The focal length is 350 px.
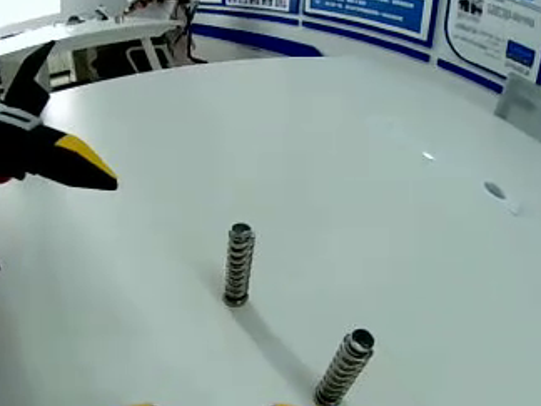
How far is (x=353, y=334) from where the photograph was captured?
5.63 inches

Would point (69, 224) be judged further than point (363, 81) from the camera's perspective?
No

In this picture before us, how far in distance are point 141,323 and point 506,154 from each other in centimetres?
70.0

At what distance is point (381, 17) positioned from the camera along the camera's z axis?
2.155 meters

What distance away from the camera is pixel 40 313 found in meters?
0.189

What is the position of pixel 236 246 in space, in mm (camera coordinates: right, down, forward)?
(-19, 24, 196)

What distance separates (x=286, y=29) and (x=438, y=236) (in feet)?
9.836

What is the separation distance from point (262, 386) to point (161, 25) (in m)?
2.230

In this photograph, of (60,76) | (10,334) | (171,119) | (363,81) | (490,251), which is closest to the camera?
(10,334)

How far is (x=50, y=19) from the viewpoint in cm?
313.9

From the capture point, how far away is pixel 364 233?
0.306 meters

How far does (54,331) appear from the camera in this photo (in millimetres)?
180

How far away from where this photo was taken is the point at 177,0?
218.6cm

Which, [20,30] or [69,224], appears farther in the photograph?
[20,30]

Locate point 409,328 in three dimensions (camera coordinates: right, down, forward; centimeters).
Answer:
(10.0, 8.3, 22.1)

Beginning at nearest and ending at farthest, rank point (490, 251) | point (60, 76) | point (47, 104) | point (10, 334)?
1. point (10, 334)
2. point (490, 251)
3. point (47, 104)
4. point (60, 76)

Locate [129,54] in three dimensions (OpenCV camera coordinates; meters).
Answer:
(-0.874, -0.995, 2.020)

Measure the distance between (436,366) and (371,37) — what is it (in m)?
2.552

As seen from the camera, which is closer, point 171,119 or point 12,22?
point 171,119

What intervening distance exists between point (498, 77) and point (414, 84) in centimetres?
127.4

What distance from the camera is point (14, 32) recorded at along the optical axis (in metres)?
2.916

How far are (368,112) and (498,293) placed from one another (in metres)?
0.416

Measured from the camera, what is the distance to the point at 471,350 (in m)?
0.208
